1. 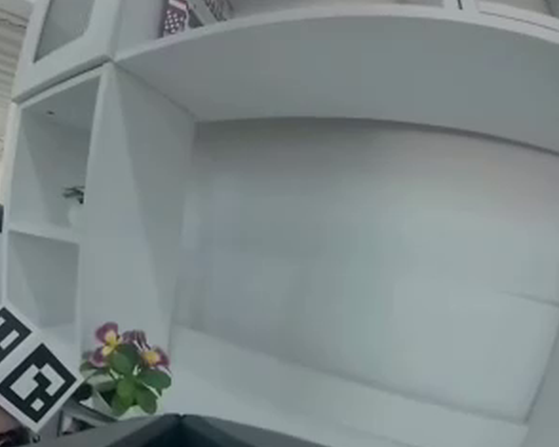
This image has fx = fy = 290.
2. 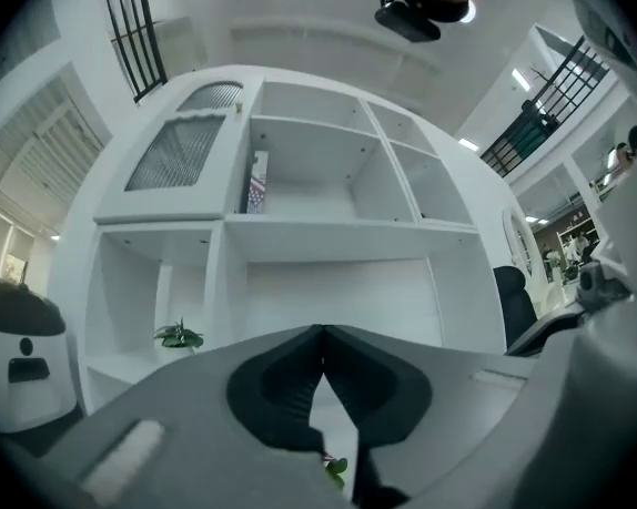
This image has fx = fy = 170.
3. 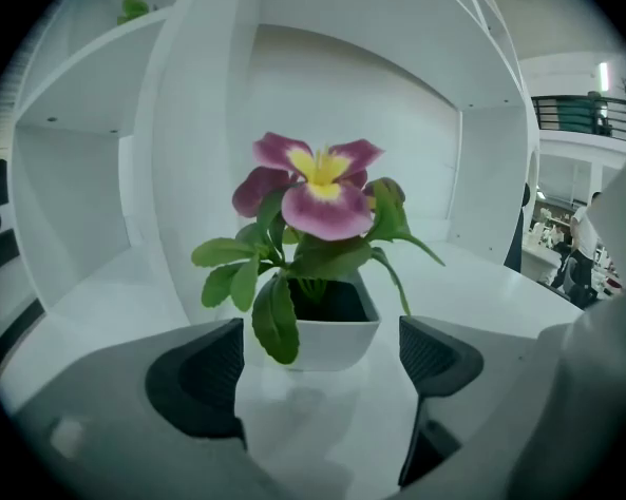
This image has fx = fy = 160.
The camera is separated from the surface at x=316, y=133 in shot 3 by 31 centimetres.
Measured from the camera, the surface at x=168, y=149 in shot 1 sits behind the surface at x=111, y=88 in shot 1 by 13 centimetres.
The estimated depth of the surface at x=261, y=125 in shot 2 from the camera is 37 centimetres.
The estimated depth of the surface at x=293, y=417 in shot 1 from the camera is 44 centimetres.
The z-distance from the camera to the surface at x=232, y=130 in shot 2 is 30 centimetres.
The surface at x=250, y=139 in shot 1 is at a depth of 59 centimetres.
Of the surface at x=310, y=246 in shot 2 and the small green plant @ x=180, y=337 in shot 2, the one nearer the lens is the small green plant @ x=180, y=337 in shot 2.
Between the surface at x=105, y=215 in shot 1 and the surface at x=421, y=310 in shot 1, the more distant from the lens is the surface at x=421, y=310 in shot 1.
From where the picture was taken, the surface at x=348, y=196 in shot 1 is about 52 centimetres away.
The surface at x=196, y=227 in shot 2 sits 23 centimetres from the camera.
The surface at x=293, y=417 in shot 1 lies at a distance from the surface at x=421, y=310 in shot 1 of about 28 centimetres.
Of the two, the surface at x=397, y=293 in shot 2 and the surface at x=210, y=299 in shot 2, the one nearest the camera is the surface at x=210, y=299 in shot 2.
